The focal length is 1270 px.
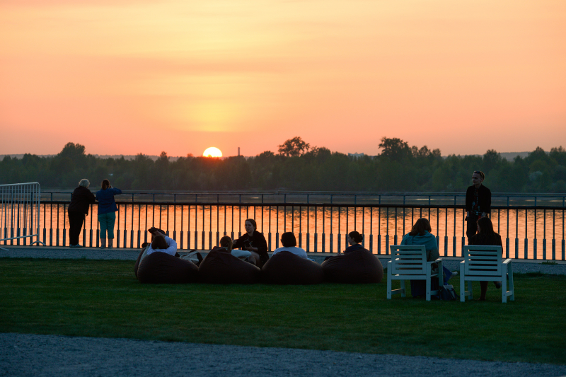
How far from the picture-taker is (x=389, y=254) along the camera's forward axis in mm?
25672

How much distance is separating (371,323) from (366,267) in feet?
18.8

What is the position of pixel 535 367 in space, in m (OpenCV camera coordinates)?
(1.81, 1.28, 9.07)

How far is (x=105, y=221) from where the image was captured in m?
27.5

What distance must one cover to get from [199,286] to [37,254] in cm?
860

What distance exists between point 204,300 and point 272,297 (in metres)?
0.98

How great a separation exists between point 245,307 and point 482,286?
10.2 ft

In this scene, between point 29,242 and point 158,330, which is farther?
point 29,242

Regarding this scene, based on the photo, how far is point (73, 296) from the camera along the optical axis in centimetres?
1512

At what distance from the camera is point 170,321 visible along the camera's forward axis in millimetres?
12297

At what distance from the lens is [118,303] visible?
562 inches

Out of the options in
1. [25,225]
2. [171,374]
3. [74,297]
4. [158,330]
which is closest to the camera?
[171,374]

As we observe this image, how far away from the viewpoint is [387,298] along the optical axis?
15.3 m

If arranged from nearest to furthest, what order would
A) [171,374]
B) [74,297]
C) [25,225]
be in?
[171,374], [74,297], [25,225]

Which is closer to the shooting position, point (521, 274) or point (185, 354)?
point (185, 354)

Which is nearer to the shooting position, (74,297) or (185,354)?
(185,354)

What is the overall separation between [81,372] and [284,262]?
8.81 meters

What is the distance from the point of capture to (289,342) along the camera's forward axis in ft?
34.9

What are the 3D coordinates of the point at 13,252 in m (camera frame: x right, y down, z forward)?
(-5.40, 1.29, 25.37)

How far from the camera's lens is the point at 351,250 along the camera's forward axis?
59.3ft

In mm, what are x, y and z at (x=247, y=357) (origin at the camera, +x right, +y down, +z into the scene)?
(-266, 1286, 9648)

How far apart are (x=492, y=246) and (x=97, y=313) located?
15.3 feet

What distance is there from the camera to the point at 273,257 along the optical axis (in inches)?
698
